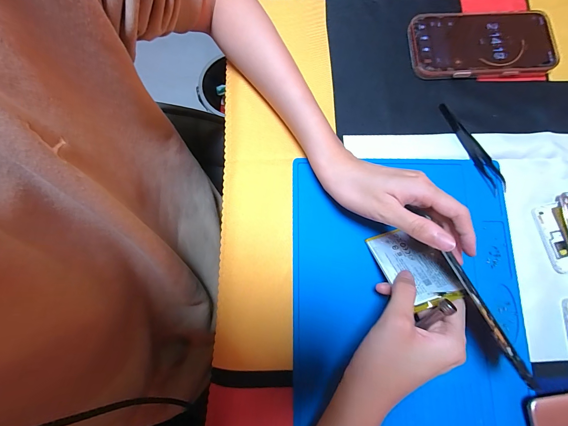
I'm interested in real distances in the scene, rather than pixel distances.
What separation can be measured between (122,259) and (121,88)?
0.158 meters

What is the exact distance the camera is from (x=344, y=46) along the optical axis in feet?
1.097

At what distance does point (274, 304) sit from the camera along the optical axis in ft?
0.894

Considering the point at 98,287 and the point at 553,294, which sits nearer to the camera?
the point at 98,287

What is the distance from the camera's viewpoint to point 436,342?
20.1 cm

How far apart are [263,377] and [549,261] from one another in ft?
1.039

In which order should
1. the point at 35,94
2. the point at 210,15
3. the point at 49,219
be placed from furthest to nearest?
the point at 210,15 → the point at 49,219 → the point at 35,94

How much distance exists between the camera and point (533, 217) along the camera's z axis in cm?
29.1

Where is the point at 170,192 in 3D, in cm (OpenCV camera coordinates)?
(-14.3, -2.6, 33.8)

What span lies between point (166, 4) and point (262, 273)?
0.254 m

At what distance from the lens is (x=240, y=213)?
288 millimetres

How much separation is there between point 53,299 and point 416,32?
1.441 feet

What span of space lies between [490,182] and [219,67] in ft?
2.889

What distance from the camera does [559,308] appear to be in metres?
0.274

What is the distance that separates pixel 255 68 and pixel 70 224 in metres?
0.221

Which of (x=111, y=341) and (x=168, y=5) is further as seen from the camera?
(x=111, y=341)

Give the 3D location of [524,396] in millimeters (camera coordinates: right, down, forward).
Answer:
(226, 173, 254)

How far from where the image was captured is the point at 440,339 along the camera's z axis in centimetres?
20.1

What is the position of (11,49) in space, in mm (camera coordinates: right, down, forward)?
(-157, -95, 156)

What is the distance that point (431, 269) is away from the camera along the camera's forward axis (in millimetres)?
246

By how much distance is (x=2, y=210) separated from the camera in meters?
0.163

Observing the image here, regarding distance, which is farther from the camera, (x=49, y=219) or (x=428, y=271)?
(x=428, y=271)

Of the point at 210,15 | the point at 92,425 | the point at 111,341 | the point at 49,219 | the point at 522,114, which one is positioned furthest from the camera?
the point at 522,114
